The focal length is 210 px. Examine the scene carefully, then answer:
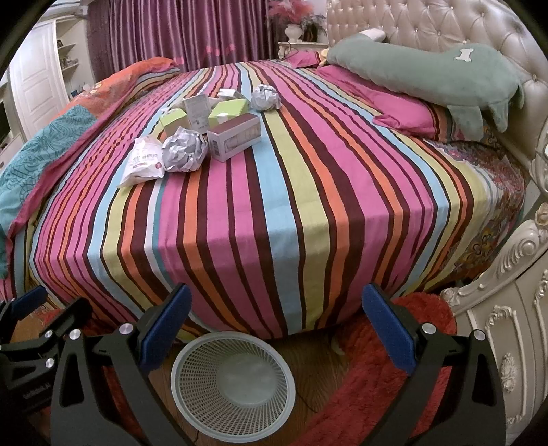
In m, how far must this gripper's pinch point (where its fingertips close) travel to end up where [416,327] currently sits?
0.085

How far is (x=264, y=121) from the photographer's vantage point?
392 mm

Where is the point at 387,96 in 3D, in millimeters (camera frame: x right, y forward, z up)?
(281, 411, 329)

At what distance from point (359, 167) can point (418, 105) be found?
0.950 ft

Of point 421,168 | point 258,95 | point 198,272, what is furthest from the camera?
point 258,95

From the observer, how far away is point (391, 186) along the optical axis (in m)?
0.262

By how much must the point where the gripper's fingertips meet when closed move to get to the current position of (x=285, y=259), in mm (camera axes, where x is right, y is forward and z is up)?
(7, 114, -3)

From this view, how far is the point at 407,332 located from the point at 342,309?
0.326 meters

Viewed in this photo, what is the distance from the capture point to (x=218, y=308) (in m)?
0.297

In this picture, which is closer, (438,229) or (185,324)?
(438,229)

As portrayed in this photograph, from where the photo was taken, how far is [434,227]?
26.1 centimetres

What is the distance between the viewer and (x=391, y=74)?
0.360m

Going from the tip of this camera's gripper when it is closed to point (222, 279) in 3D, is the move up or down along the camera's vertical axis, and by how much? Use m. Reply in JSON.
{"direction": "down", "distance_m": 0.031}

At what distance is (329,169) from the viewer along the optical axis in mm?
281

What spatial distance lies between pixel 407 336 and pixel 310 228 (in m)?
0.178

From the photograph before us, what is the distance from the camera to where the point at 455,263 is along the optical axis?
366 mm

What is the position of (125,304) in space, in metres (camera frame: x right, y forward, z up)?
(-0.263, 0.272, -0.136)

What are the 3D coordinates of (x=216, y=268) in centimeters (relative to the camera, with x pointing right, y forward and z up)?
(-7.3, 23.7, -5.1)

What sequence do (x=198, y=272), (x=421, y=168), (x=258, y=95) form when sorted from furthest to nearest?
(x=258, y=95) > (x=421, y=168) > (x=198, y=272)

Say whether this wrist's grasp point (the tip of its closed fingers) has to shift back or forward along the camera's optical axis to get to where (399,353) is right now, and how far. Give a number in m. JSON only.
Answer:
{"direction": "back", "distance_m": 0.067}

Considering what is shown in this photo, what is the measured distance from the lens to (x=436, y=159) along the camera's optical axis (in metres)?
0.305

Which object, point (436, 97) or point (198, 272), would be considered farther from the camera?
point (436, 97)

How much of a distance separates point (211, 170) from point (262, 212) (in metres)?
0.111

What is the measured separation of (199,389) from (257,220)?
1.506ft

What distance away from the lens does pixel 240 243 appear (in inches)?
9.05

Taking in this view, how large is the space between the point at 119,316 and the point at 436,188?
2.019ft
